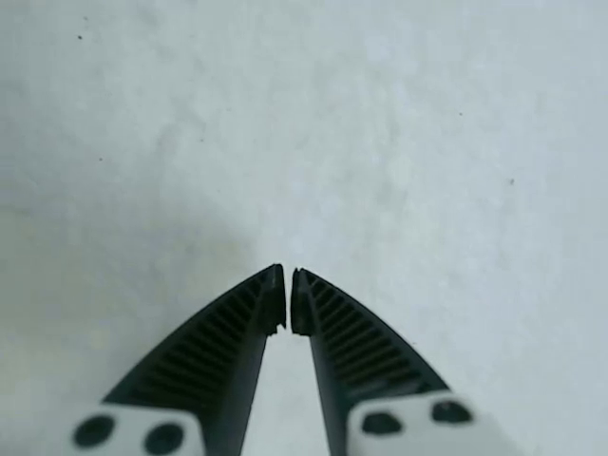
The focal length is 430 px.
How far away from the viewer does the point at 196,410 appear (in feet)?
0.26

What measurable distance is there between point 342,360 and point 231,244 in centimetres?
6.7

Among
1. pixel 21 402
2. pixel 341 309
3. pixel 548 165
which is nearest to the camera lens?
pixel 341 309

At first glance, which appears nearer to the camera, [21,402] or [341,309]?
[341,309]

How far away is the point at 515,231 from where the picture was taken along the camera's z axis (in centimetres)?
16.3

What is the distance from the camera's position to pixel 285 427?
148 mm

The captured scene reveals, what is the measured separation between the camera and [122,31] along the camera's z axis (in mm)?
141

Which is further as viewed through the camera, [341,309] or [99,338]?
[99,338]

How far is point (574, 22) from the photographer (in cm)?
16.7

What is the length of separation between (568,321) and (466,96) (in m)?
0.10

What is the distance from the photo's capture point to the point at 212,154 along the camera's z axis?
0.477ft

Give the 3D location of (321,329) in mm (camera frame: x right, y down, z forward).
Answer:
(2, 24, 103)

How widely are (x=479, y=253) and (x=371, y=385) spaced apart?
3.65 inches

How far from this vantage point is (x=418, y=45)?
0.515 ft

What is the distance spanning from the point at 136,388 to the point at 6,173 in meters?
0.09

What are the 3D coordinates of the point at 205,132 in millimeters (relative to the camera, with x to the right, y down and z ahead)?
(-37, -32, 145)

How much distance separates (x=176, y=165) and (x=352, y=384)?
0.09m

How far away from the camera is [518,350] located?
0.16 metres

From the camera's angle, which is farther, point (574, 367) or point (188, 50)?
point (574, 367)

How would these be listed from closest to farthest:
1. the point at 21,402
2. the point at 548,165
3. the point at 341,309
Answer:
1. the point at 341,309
2. the point at 21,402
3. the point at 548,165

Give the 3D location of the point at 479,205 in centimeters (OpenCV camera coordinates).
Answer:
(6.2, -0.8, 16.1)

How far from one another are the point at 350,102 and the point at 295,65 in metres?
0.02

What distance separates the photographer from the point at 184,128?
5.66 inches
